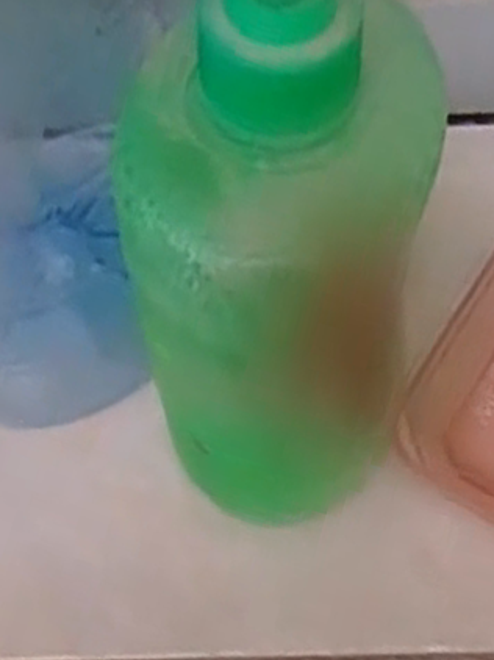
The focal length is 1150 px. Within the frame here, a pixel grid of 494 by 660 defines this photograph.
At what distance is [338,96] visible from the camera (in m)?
0.220

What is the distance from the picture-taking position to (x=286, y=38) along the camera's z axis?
208 millimetres

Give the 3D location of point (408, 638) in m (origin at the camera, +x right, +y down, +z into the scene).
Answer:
(0.045, 0.085, 0.307)

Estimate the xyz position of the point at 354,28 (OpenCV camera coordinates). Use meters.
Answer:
(0.019, -0.053, 0.214)

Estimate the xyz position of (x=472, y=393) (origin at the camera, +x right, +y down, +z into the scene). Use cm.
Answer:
(6.6, 1.9, 33.3)

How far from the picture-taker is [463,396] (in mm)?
331

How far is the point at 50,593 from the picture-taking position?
31.6 centimetres

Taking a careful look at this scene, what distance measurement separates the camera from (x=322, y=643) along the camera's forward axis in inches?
12.03

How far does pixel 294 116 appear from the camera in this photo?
22.0 centimetres

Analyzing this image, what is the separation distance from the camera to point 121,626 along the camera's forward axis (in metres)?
0.312

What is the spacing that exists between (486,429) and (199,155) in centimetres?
14.3

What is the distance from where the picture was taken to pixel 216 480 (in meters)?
0.309

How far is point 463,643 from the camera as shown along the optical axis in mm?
307
